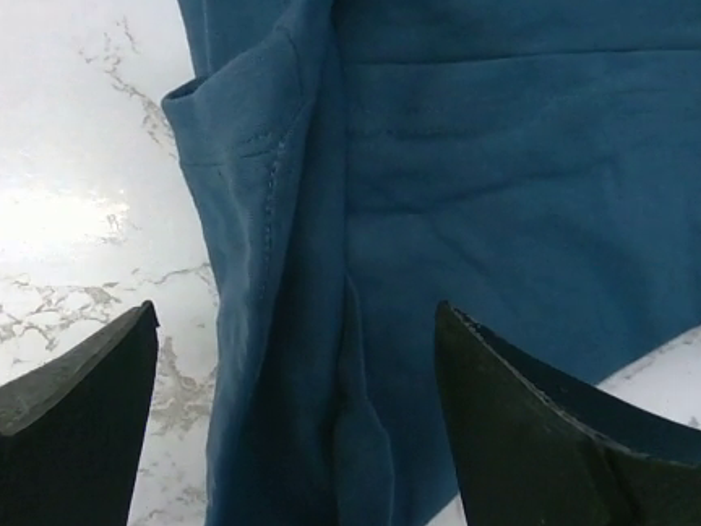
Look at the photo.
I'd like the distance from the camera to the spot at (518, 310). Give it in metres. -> 0.216 metres
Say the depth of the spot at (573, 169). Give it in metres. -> 0.204 metres
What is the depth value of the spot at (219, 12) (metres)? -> 0.161 metres
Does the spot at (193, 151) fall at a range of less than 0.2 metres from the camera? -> Yep
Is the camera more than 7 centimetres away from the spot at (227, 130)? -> Yep
